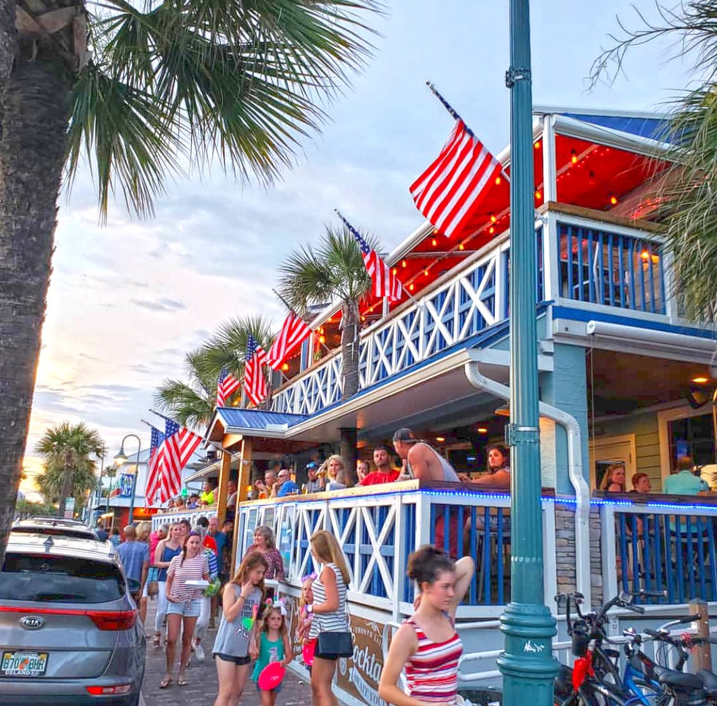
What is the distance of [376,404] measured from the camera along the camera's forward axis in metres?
11.0

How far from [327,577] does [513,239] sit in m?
3.20

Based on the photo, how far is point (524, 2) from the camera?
202 inches

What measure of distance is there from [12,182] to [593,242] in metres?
6.97

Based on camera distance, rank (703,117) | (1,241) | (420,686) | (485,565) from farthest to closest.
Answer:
1. (485,565)
2. (703,117)
3. (1,241)
4. (420,686)

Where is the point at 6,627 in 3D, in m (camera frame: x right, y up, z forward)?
(-2.88, -2.25, 5.92)

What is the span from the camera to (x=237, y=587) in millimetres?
6582

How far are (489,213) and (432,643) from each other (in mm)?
10886

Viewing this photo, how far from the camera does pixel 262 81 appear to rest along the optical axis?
630 cm

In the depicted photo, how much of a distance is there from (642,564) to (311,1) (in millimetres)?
6488

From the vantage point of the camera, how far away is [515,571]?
4.30 metres

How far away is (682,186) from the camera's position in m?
6.27

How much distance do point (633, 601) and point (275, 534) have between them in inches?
226

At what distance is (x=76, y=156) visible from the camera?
21.4 feet

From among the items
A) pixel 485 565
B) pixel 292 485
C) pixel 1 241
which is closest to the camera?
pixel 1 241

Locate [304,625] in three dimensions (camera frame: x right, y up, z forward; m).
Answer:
(-0.46, -2.33, 6.19)

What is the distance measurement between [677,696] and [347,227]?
11.4 metres

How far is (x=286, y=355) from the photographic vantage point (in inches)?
619

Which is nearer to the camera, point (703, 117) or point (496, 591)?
point (703, 117)

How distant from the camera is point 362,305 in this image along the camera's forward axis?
1753 cm

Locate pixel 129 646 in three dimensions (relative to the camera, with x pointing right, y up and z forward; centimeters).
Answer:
(-200, -256, 630)

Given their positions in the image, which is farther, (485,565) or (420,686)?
(485,565)

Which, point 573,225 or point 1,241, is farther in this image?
point 573,225
